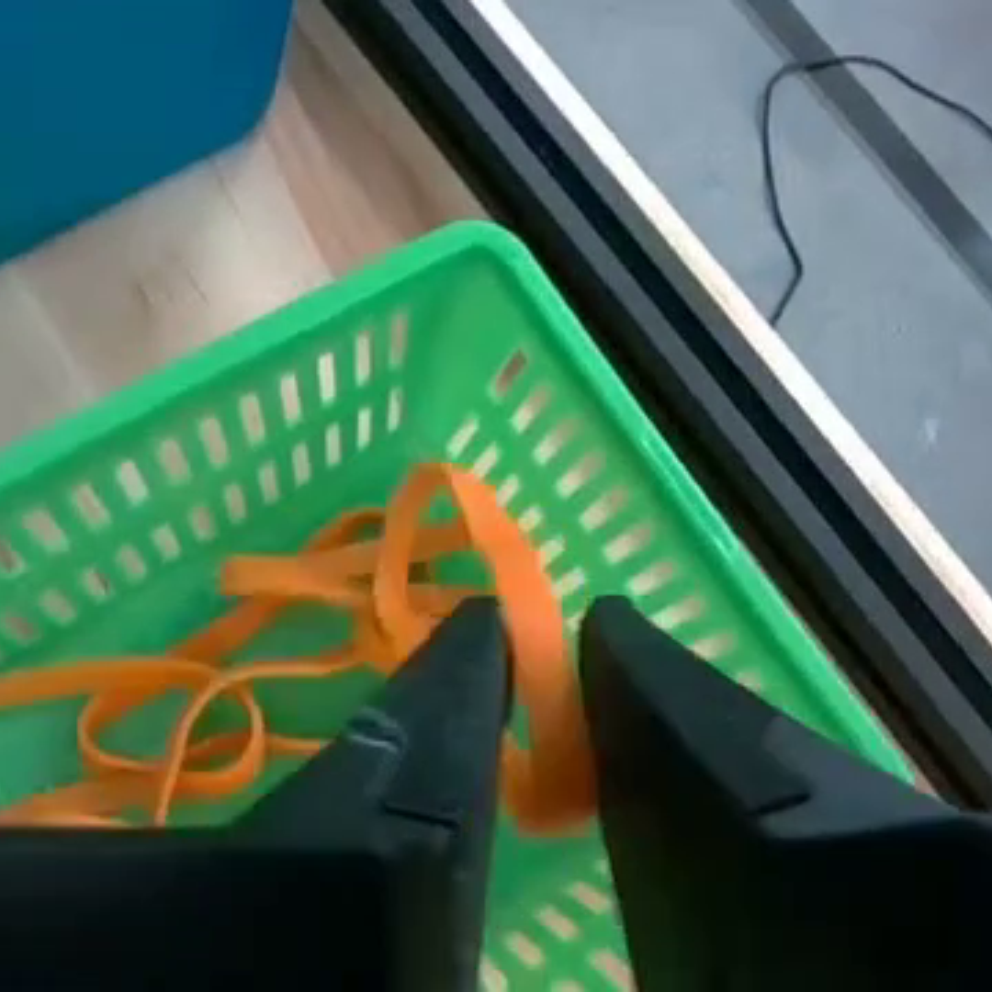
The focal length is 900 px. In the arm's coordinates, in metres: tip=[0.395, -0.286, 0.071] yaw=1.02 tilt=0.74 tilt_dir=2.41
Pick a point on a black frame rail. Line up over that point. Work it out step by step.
Black frame rail: pixel (979, 734)
Spot straight below the gripper: (555, 639)
Offset right in the picture ~ 0.101 m
Offset up in the picture ~ -0.004 m
Picture right, in the arm's axes = (cos(yaw), sin(yaw)) = (cos(1.02), sin(1.02)) = (0.523, 0.852)
Picture up, in the arm's axes = (-sin(yaw), cos(yaw)) = (-0.852, 0.523)
Move = offset right * picture right + offset up * picture up = 0.101 * (0.523, 0.852) + (-0.004) * (-0.852, 0.523) = (0.056, 0.084) m
Goal = tip + move = (0.395, -0.286) + (0.056, 0.084) = (0.451, -0.202) m
Length of the move = sqrt(0.056**2 + 0.084**2) = 0.101 m
Lined up already (within 0.02 m)? 0.101 >= 0.02, so no
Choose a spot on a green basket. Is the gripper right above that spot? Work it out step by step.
Green basket: pixel (42, 563)
Spot straight below the gripper: (555, 639)
Offset right in the picture ~ -0.072 m
Offset up in the picture ~ 0.017 m
Picture right, in the arm's axes = (cos(yaw), sin(yaw)) = (cos(1.02), sin(1.02)) = (0.523, 0.852)
Picture up, in the arm's axes = (-sin(yaw), cos(yaw)) = (-0.852, 0.523)
Move = offset right * picture right + offset up * picture up = -0.072 * (0.523, 0.852) + 0.017 * (-0.852, 0.523) = (-0.052, -0.052) m
Goal = tip + move = (0.395, -0.286) + (-0.052, -0.052) = (0.343, -0.338) m
Length of the move = sqrt((-0.052)**2 + (-0.052)**2) = 0.074 m
Lined up (within 0.02 m)? 0.074 >= 0.02, so no
